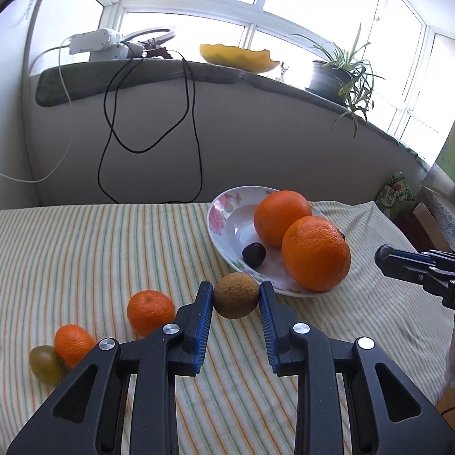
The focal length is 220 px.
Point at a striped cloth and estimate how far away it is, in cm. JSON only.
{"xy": [100, 252], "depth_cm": 19.6}
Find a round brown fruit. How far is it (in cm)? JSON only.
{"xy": [236, 295], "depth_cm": 10.8}
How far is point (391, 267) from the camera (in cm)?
14.6
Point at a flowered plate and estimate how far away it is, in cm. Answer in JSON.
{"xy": [221, 214], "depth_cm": 25.4}
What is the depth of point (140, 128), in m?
0.359
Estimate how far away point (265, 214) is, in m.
0.232
